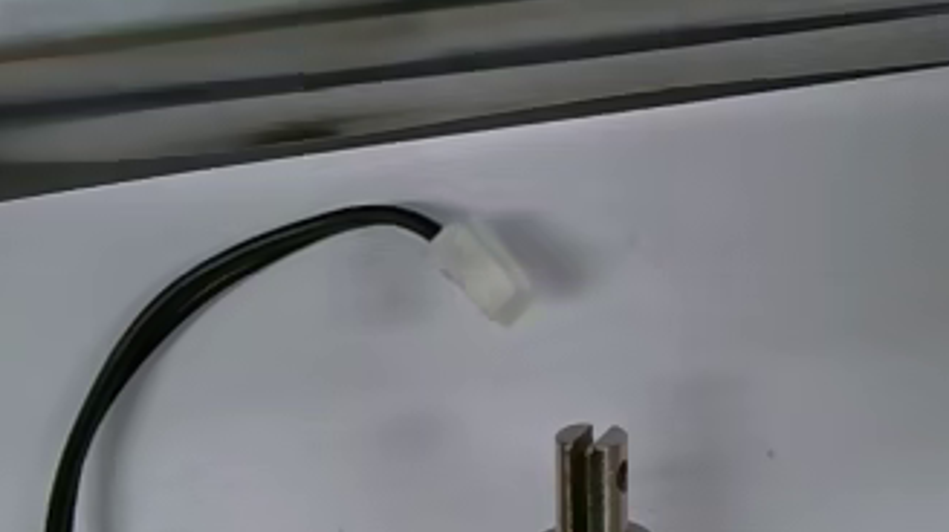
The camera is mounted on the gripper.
max dimension of the white plug	1.0 centimetres.
viewer distance to the white plug	10.5 centimetres.
